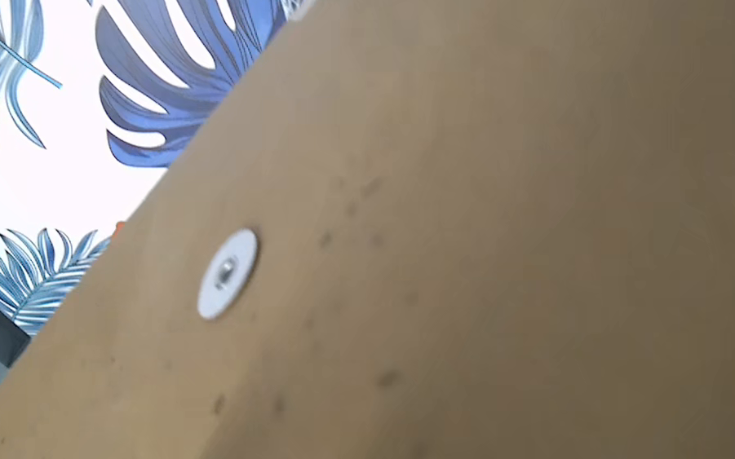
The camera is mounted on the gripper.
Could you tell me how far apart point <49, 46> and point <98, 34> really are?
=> 47 mm
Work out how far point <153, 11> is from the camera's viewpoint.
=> 451 mm
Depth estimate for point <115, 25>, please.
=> 455 mm
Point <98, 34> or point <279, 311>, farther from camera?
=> point <98, 34>
